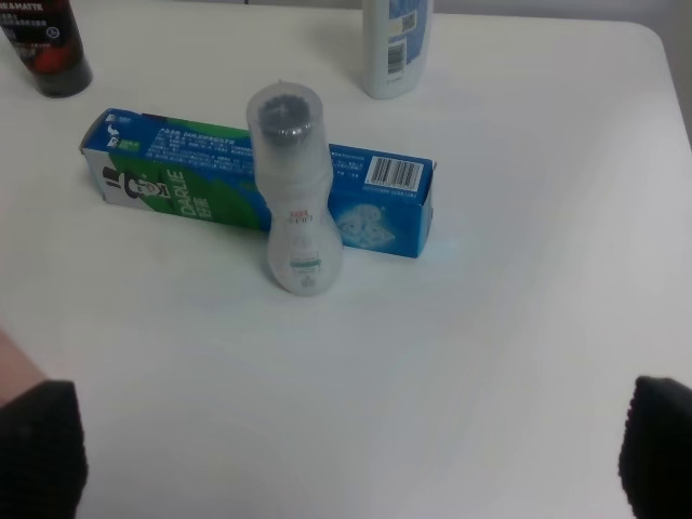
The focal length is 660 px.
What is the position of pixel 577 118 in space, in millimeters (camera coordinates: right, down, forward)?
(198, -123, 572)

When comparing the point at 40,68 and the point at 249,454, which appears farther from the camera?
the point at 40,68

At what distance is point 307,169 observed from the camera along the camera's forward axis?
36.1 cm

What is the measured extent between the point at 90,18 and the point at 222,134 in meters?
0.314

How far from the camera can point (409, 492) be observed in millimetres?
369

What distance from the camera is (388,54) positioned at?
0.550m

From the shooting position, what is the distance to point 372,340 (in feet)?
1.407

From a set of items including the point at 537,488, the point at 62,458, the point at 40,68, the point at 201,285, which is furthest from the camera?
the point at 40,68

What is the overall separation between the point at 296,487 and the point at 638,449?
28.2cm

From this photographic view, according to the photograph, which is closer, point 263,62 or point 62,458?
point 62,458

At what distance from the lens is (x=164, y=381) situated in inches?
16.19

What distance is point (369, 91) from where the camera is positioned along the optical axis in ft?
1.940

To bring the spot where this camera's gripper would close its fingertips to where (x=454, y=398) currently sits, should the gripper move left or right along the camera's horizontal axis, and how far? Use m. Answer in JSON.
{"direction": "right", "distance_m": 0.062}

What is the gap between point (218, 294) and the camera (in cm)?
45.1

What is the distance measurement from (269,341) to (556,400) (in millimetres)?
182

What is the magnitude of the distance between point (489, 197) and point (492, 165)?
36mm

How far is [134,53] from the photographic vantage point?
63.4 cm

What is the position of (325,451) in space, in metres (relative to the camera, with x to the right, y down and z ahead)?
(-0.013, 0.111, 0.383)

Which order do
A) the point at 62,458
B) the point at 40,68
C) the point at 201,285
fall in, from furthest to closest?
the point at 40,68 → the point at 201,285 → the point at 62,458

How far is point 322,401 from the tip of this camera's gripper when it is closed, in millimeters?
288

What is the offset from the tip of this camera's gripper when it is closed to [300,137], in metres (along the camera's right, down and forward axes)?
(-0.028, -0.094, 0.223)

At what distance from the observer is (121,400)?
1.322 ft

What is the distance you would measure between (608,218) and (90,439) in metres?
0.385

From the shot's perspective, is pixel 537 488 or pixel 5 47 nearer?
pixel 537 488

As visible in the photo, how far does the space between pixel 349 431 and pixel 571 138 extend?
0.321m

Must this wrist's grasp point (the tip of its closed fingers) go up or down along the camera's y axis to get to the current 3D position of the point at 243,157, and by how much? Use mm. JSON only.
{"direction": "up", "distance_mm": 100}

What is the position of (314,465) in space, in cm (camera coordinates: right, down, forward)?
(-2.0, 11.7, 37.8)
